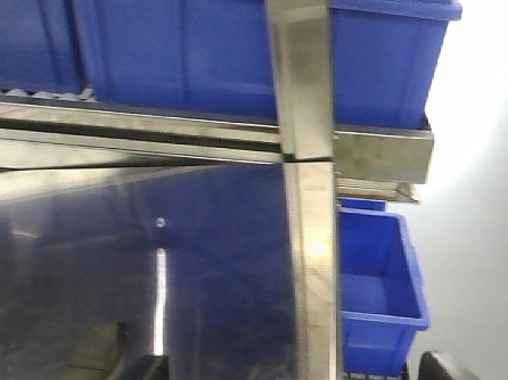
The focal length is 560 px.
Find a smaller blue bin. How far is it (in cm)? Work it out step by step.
Location: (382, 296)
Endpoints: (381, 213), (387, 375)
Apparent size = √((387 - 381)² + (375 - 213)²) = 162 px
Physical size ≈ 39.2 cm
Depth = focal length · physical size / apparent size = 560 · 39.2 / 162 = 135.5 cm
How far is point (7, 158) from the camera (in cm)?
70.3
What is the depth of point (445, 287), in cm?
156.2
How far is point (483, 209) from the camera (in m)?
1.829
